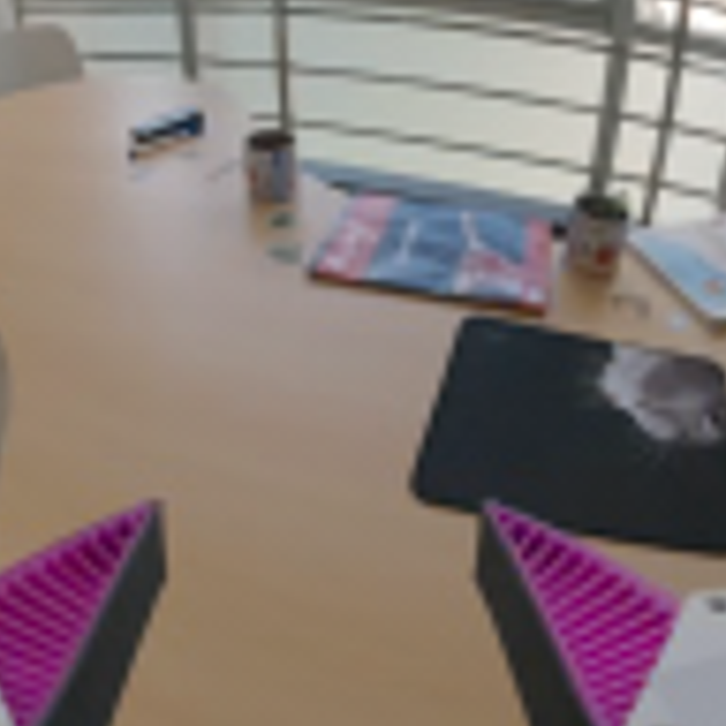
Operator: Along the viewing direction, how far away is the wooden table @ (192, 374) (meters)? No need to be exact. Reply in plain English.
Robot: Seen from the camera, the wooden table @ (192, 374) lies at a depth of 0.63 meters.
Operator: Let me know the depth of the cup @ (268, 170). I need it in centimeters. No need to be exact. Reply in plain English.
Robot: Relative to the camera, the cup @ (268, 170) sits at a depth of 85 centimeters.
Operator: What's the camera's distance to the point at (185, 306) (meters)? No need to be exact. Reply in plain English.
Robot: Relative to the camera, the point at (185, 306) sits at a depth of 0.71 meters.
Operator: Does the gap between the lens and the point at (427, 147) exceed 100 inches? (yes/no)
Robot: no
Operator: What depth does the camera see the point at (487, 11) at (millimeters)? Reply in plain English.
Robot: The distance between the lens and the point at (487, 11) is 1847 millimeters.
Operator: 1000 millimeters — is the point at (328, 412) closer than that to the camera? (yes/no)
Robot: yes
